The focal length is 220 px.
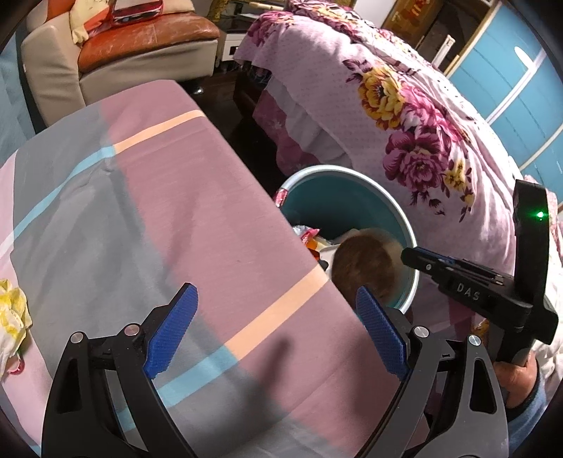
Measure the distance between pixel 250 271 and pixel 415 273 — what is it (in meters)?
0.248

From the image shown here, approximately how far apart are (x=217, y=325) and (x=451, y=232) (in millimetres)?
371

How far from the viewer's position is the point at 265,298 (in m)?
0.149

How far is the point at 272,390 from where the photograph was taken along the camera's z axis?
121 mm

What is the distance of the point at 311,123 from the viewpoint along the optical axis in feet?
1.461

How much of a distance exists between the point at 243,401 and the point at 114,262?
135 mm

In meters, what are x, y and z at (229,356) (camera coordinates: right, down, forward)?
(-0.031, 0.084, 0.125)

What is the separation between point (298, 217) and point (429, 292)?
31.6 centimetres

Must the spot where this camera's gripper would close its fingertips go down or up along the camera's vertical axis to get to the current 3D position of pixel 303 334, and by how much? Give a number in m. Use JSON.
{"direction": "down", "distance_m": 0.042}

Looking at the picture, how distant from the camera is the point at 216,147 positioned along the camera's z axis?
193mm

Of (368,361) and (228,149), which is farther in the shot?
(228,149)

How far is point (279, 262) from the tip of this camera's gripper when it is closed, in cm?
3.4

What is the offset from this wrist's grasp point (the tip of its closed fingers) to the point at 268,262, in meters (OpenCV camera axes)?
(-0.005, -0.010, 0.030)

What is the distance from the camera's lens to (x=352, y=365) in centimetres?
14.2

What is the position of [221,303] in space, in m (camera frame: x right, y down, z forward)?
(-0.037, 0.050, 0.138)

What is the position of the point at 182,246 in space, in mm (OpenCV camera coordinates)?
(-68, 12, 147)

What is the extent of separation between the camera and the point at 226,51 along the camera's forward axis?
93.9 centimetres

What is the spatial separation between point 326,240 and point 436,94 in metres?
0.427

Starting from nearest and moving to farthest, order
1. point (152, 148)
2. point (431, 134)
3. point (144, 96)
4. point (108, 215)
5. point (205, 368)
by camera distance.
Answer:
point (205, 368) → point (108, 215) → point (152, 148) → point (144, 96) → point (431, 134)

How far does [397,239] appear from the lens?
314 mm

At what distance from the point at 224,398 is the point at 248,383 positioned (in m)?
0.021

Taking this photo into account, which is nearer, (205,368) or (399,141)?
(205,368)

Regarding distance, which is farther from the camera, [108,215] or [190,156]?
[190,156]

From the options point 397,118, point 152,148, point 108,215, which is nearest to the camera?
point 108,215

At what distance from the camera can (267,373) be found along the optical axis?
12.5cm

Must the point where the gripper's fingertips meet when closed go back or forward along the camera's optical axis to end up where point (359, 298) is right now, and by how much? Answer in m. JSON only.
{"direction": "back", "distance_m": 0.022}

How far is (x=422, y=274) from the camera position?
34.0 centimetres
